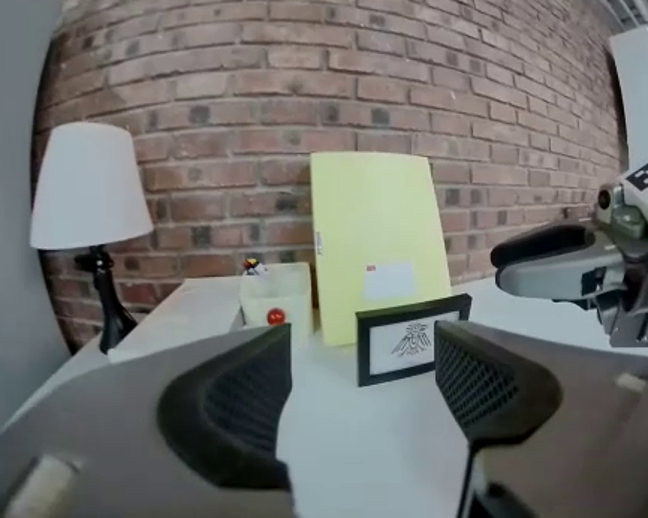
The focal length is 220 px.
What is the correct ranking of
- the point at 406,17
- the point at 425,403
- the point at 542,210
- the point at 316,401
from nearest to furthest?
the point at 425,403 → the point at 316,401 → the point at 406,17 → the point at 542,210

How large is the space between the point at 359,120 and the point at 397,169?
131mm

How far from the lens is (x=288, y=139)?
0.390 meters

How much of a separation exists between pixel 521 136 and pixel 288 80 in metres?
0.639

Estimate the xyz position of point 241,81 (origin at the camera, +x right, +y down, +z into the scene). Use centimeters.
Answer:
(-17.0, -32.5, 34.5)

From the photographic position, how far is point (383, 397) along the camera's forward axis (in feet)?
0.853

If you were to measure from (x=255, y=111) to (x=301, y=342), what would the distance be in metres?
0.420

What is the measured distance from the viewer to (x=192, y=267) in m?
0.446

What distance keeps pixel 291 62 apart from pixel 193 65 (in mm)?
197

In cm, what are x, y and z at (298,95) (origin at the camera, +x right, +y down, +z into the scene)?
(-5.9, -30.7, 36.4)

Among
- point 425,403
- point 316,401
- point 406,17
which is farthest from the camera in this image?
point 406,17

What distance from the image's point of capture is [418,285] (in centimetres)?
36.7

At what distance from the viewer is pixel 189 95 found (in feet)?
1.122

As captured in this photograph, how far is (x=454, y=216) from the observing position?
1.553 feet

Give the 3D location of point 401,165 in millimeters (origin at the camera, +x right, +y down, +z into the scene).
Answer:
(142, -172, 377)

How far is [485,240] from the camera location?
50.5 centimetres

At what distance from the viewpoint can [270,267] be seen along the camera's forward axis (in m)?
0.448

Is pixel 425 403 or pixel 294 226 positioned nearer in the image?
pixel 425 403

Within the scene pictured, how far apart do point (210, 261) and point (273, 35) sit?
0.470 meters

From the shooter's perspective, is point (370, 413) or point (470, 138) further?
point (470, 138)

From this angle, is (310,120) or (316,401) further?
(310,120)

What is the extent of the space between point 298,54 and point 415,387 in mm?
592

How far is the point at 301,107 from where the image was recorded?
0.372 meters
